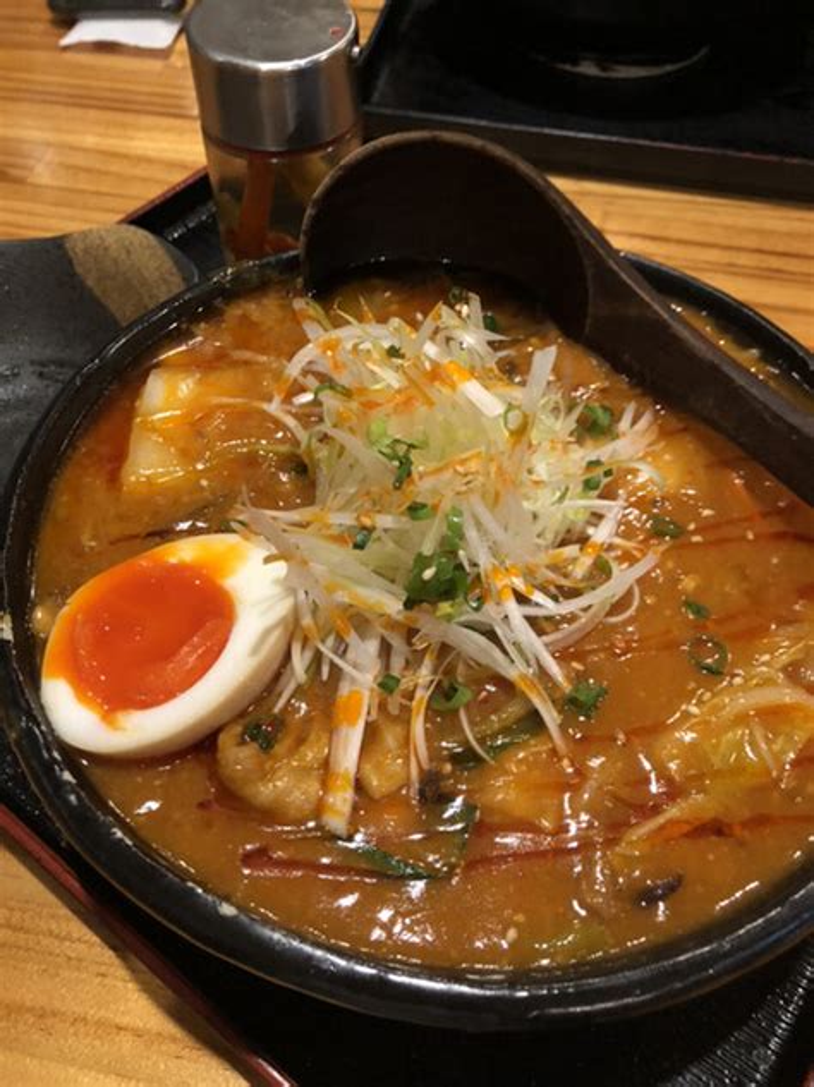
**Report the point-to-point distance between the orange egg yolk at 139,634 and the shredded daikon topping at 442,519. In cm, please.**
6.3 cm

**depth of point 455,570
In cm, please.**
31.7 cm

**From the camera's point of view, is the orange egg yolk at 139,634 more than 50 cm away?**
no

